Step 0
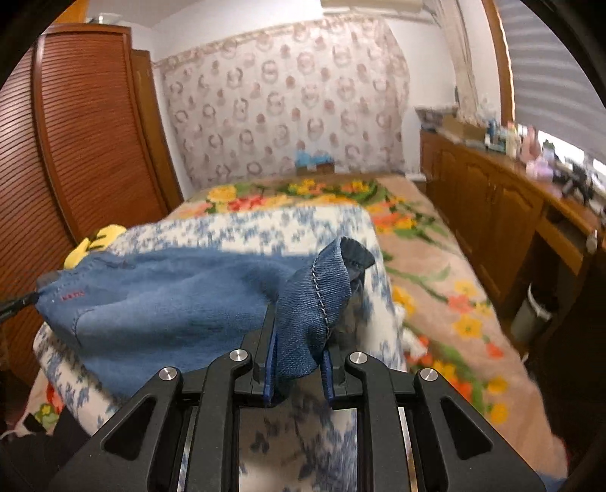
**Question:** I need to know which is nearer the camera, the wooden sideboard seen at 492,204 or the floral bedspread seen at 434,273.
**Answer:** floral bedspread

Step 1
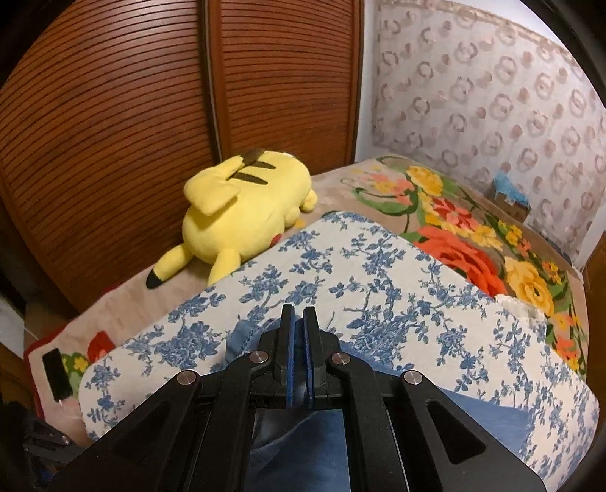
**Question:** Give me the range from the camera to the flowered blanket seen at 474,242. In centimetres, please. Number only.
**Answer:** 71.3

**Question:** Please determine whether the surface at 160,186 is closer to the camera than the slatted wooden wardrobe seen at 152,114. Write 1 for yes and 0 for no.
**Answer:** 0

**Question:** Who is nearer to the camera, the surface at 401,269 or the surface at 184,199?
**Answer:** surface at 401,269

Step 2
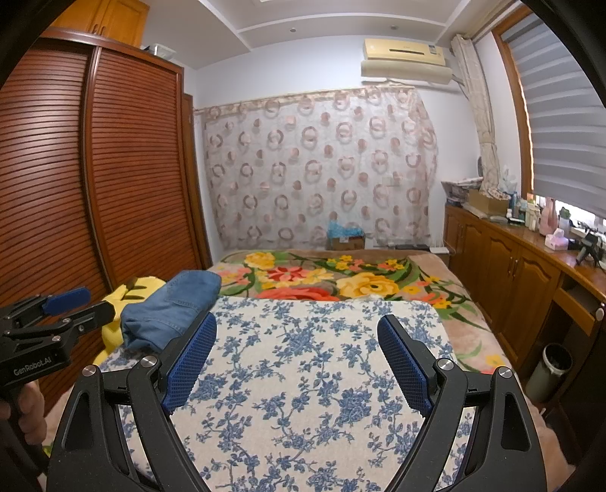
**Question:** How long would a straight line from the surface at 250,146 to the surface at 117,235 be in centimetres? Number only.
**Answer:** 162.4

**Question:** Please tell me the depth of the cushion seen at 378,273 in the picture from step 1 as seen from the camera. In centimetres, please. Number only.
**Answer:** 26.9

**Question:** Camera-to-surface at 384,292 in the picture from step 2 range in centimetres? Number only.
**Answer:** 105.3

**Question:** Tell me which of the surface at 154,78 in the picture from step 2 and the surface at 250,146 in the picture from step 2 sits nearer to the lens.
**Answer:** surface at 154,78 in the picture from step 2

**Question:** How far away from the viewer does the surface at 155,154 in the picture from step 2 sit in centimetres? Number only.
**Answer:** 104.3

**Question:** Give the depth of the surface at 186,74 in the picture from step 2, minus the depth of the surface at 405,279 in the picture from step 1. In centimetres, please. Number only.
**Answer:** 152.9

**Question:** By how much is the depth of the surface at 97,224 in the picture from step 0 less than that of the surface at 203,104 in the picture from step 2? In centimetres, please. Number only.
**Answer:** 119.8

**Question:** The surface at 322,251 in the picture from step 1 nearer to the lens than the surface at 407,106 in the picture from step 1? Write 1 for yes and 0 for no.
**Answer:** 1

